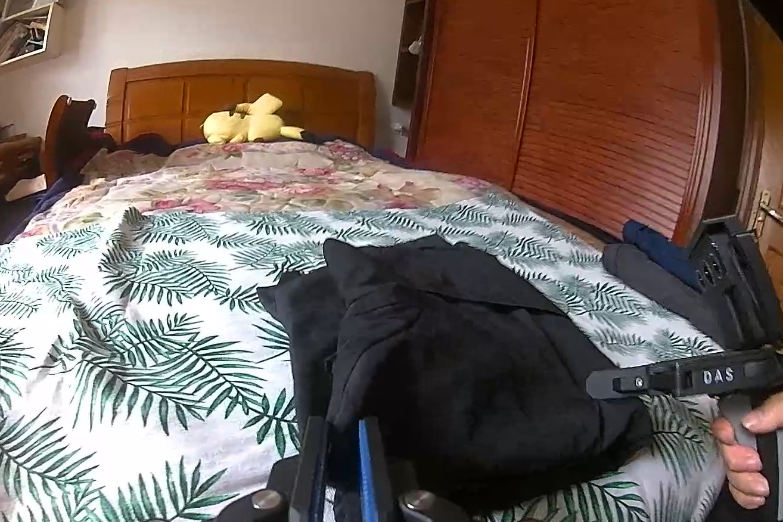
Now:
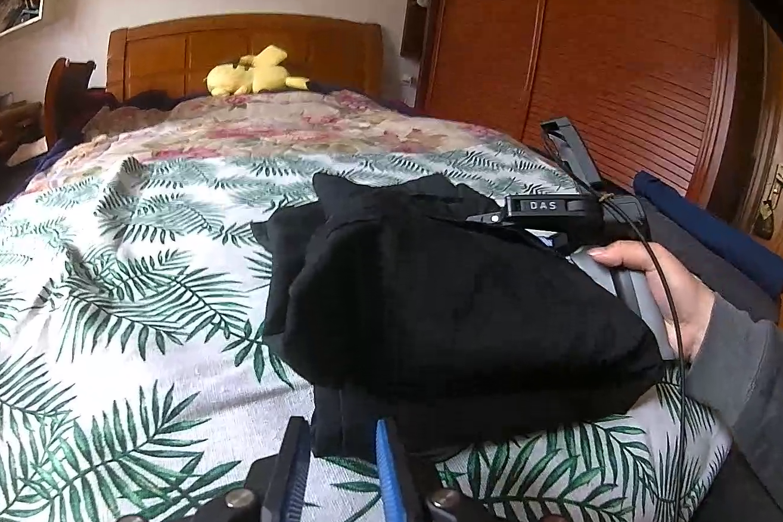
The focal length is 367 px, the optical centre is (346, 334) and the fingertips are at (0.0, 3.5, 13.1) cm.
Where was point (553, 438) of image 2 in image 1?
[553, 499]
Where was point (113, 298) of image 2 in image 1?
[125, 363]
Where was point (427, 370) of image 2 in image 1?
[445, 453]
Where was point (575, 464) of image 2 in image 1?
[574, 520]
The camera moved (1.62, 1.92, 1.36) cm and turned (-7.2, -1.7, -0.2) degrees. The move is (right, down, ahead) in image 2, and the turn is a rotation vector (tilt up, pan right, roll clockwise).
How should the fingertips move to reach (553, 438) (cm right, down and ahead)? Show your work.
Same point in image 1: (553, 499)
Lens distortion: too large to triangulate
Depth ≈ 17.6 cm
Right of the camera ≈ 11.6 cm
Down from the camera ≈ 5.8 cm
Offset = (right, down, depth) − fingertips = (11.6, 5.8, 17.6) − (0.0, 3.5, 13.1) = (11.6, 2.3, 4.5) cm
Between the fingers? no
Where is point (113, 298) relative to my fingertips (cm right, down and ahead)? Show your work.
Same point in image 1: (125, 363)
Lens distortion: too large to triangulate
Depth ≈ 25.3 cm
Right of the camera ≈ -19.0 cm
Down from the camera ≈ -3.0 cm
Offset = (right, down, depth) − fingertips = (-19.0, -3.0, 25.3) − (0.0, 3.5, 13.1) = (-19.0, -6.5, 12.2) cm
Between the fingers? no
